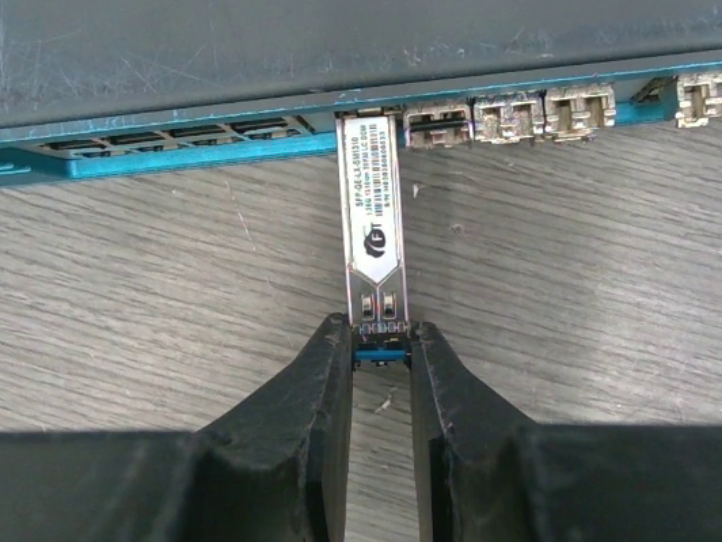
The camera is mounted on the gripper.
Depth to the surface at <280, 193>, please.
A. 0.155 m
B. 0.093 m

A. 0.155 m

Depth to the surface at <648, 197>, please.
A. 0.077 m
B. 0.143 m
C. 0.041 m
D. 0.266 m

B. 0.143 m

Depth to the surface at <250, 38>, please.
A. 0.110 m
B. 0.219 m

A. 0.110 m

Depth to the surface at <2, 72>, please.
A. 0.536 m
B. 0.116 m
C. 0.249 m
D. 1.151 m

B. 0.116 m

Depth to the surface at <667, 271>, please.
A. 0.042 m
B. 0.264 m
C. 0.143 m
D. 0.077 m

C. 0.143 m

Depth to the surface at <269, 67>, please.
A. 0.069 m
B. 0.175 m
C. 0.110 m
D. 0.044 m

C. 0.110 m

